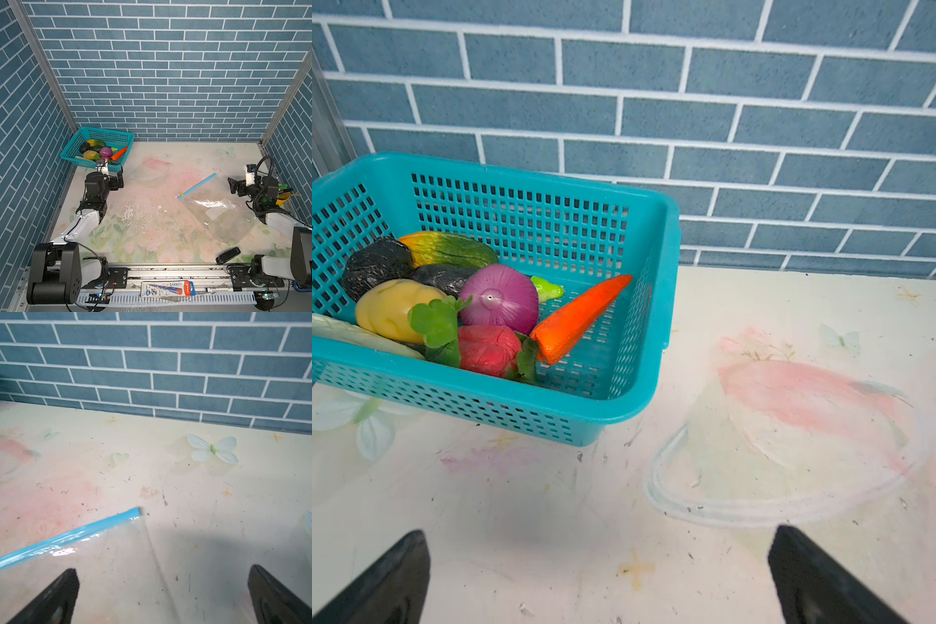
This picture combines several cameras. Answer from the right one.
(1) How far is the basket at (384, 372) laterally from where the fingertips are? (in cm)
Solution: 12.3 cm left, more or less.
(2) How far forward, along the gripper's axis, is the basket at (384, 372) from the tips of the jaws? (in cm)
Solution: The basket at (384, 372): 11.5 cm.
